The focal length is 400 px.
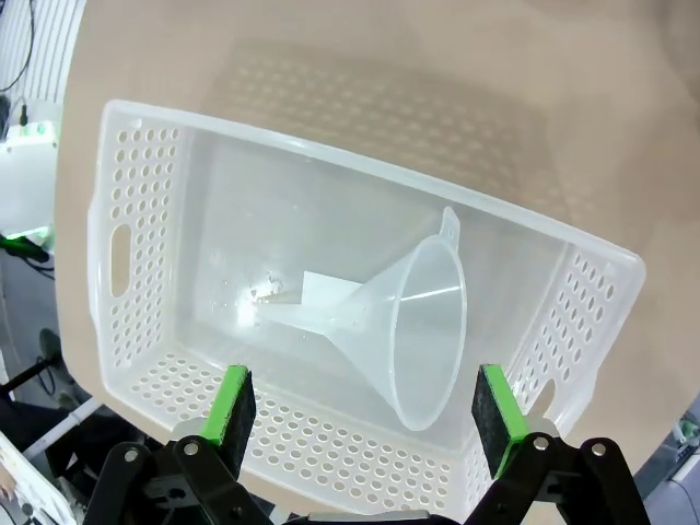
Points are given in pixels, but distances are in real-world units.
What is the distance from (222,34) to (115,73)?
4.27 inches

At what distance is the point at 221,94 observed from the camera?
239mm

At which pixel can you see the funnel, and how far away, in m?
[421, 327], 0.254 m

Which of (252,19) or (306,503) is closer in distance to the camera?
(252,19)

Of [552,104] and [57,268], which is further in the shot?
[57,268]

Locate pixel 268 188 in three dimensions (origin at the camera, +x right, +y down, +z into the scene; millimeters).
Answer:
(-55, -53, 252)

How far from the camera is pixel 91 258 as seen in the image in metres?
0.213

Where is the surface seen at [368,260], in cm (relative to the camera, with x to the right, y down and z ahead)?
(1.0, -0.6, 25.0)

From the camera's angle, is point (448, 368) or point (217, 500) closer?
point (217, 500)

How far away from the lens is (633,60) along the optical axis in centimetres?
16.8

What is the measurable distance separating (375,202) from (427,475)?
19.8 centimetres

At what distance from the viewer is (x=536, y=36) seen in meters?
0.181

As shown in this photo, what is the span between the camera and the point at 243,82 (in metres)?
0.233

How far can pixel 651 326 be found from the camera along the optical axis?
213 millimetres

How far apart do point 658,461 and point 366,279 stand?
1018mm

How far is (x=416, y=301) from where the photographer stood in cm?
24.9

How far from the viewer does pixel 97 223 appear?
0.669 ft

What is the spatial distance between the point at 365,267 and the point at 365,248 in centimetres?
1.2
